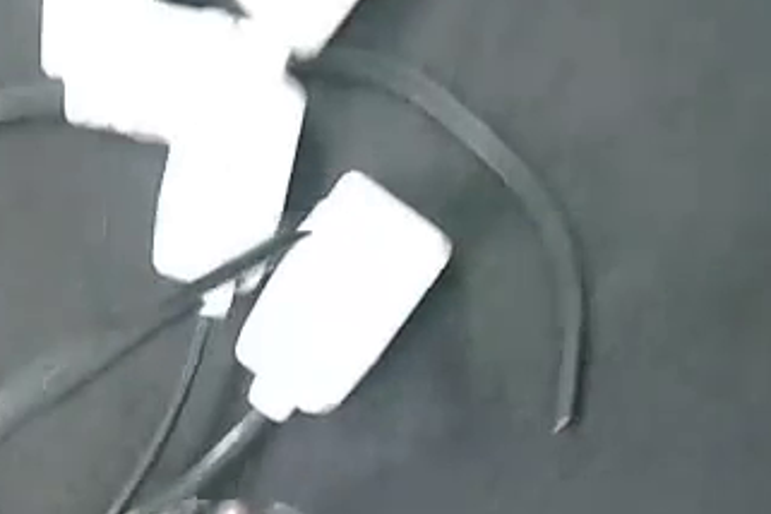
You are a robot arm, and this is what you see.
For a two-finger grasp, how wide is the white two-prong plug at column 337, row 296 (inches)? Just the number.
1.3
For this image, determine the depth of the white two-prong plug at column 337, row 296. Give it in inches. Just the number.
10.0
